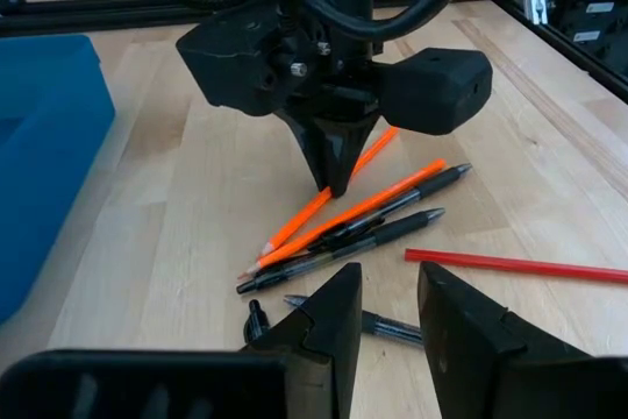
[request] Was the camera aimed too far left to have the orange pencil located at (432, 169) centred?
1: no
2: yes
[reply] 2
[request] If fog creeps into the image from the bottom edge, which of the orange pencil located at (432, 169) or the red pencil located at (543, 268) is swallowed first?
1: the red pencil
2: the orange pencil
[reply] 1
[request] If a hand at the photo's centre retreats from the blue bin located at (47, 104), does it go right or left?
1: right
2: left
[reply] 1
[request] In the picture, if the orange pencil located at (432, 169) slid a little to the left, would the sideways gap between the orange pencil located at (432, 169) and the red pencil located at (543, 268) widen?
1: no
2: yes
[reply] 2
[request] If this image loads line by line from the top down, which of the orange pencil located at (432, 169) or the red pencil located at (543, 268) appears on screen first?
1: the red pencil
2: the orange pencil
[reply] 2
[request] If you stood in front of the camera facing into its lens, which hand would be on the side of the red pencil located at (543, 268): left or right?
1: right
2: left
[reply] 2
